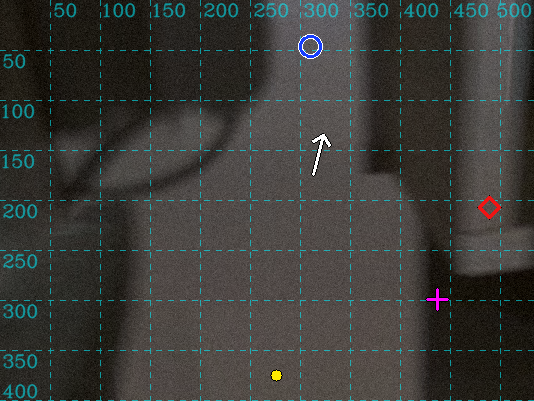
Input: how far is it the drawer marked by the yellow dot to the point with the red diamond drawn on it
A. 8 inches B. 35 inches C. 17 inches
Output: A
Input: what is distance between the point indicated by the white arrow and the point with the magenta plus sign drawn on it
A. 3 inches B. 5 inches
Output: B
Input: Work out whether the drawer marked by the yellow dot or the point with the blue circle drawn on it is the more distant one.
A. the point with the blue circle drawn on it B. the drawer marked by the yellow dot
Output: B
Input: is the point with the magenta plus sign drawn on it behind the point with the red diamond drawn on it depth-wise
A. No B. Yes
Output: B
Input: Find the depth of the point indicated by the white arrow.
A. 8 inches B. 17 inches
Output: B
